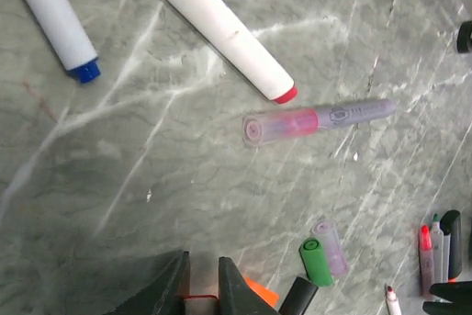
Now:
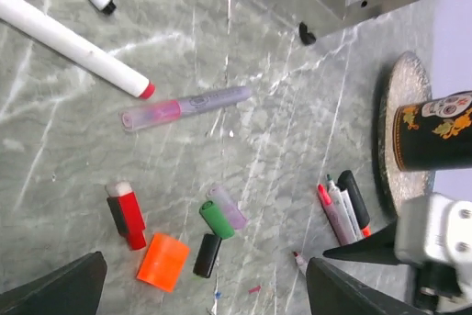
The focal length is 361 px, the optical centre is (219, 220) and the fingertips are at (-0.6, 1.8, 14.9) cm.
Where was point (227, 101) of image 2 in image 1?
[368, 118]
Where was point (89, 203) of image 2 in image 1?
[183, 233]
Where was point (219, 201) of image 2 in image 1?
[326, 243]
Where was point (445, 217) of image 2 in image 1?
out of view
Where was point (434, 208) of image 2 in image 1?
out of view
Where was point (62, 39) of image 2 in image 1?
[204, 9]
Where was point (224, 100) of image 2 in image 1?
[365, 116]
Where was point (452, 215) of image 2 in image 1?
out of view
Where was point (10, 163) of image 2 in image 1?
[100, 174]
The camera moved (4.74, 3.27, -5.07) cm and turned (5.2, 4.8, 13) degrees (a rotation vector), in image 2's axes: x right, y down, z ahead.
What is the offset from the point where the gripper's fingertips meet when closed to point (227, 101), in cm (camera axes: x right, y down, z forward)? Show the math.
Match in image 1: (368, 118)
Lens distortion: small
Without the rotation = (368, 118) rotated by (-5.2, -4.8, -13) degrees = (309, 129)
Disparity in x = 309 - 227 = 82 px
Pixels from centre = 309 - 219 = 90 px
Depth = (focal length * move right - pixels from centre * move ahead) / disparity = (361 * 4.74 - 90 * (-5.07)) / 82 = (1711.14 - (-456.3)) / 82 = 2167.44 / 82 = 26.4 cm
Right of the camera = (x - centre x) * depth / focal length = (227 - 219) * 26.4 / 361 = 0.6 cm
Down from the camera = (y - centre y) * depth / focal length = (101 - 220) * 26.4 / 361 = -8.7 cm
Offset = (right, down, depth) - fingertips = (0.6, -8.7, 26.4) - (-0.6, 1.8, 14.9) = (1.2, -10.5, 11.5) cm
Between the fingers? no
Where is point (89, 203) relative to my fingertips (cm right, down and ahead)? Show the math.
Match in image 1: (183, 233)
Lens distortion: small
Without the rotation = (183, 233) rotated by (-5.2, -4.8, -13) degrees = (160, 278)
Disparity in y = 278 - 203 = 75 px
Pixels from centre = 278 - 220 = 58 px
Depth = (focal length * move down - pixels from centre * move ahead) / disparity = (361 * 3.27 - 58 * (-5.07)) / 75 = (1180.47 - (-294.06)) / 75 = 1474.53 / 75 = 19.7 cm
Right of the camera = (x - centre x) * depth / focal length = (89 - 219) * 19.7 / 361 = -7.1 cm
Down from the camera = (y - centre y) * depth / focal length = (203 - 220) * 19.7 / 361 = -0.9 cm
Offset = (right, down, depth) - fingertips = (-7.1, -0.9, 19.7) - (-0.6, 1.8, 14.9) = (-6.5, -2.7, 4.8) cm
Between the fingers? no
